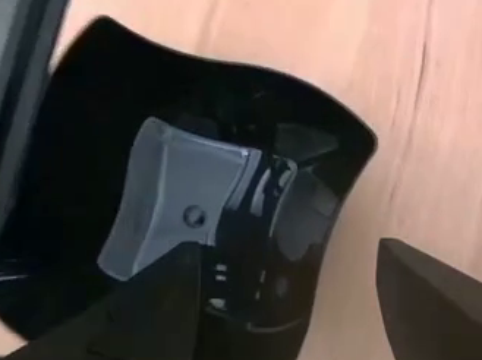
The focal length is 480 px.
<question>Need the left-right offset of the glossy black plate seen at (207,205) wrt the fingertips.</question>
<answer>Left 2.3 cm</answer>
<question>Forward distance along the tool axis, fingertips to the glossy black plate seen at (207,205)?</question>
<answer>4.1 cm</answer>
